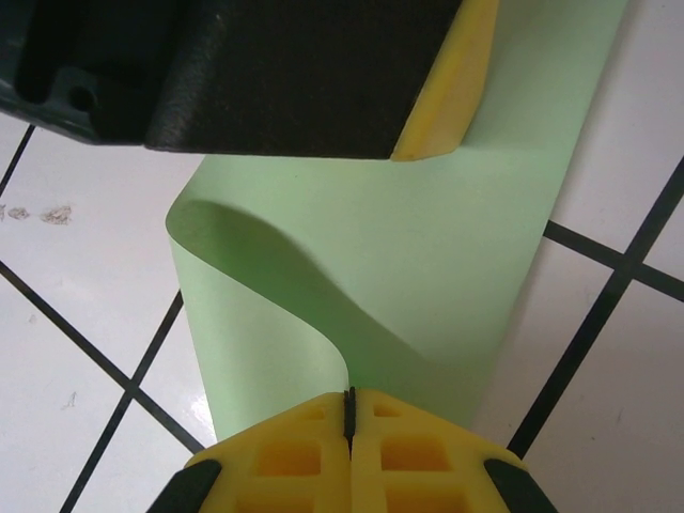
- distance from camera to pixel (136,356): 13.4 cm
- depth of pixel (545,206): 9.9 cm
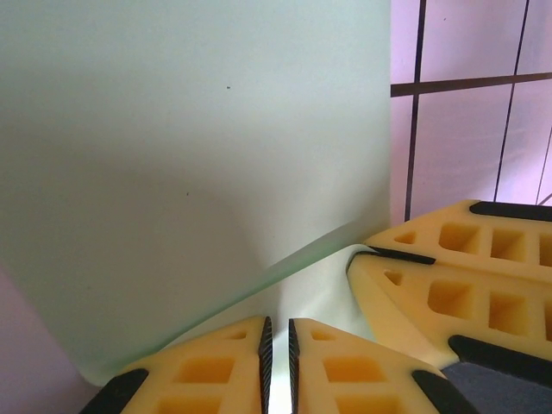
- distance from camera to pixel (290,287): 9.5 cm
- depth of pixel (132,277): 6.7 cm
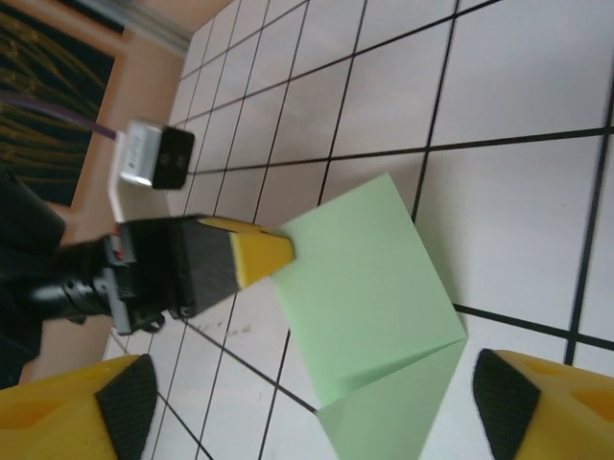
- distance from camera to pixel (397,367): 21.4 cm
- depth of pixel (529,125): 21.0 cm
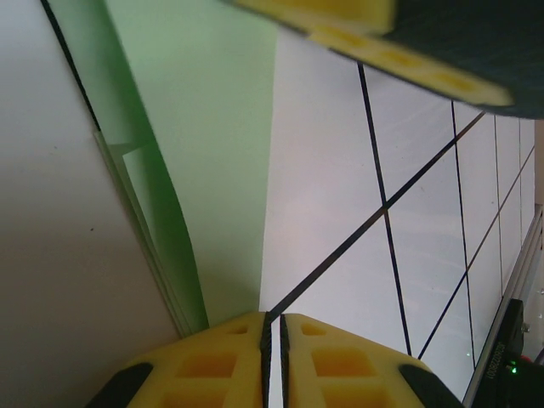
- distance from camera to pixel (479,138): 25.1 cm
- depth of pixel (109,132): 6.7 cm
